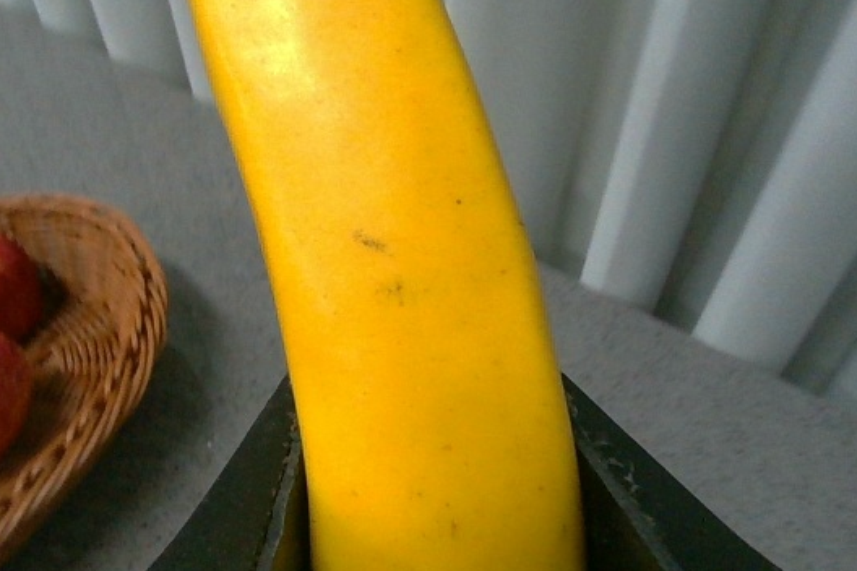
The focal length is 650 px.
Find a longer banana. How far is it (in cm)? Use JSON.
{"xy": [442, 474], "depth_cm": 6.7}
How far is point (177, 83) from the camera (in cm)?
66.8
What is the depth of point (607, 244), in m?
0.391
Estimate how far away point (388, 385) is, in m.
0.069
